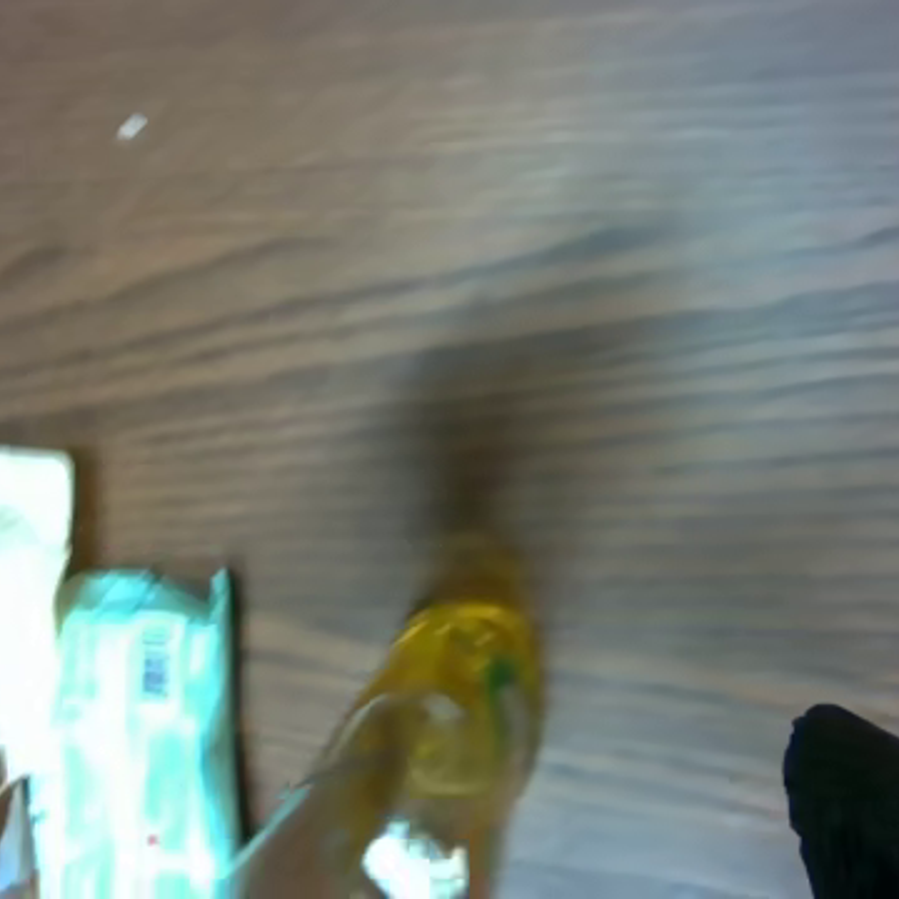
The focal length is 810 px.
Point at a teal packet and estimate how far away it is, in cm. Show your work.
Position in the image: (136, 800)
Opposite edges: (58, 734), (233, 734)
Size in pixels = 233 − 58 = 175 px
Physical size ≈ 5.6 cm
Distance = focal length × physical size / size in pixels = 810 × 5.6 / 175 = 25.9 cm
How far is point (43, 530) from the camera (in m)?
0.253
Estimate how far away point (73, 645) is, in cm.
25.4
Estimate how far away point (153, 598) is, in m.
0.256
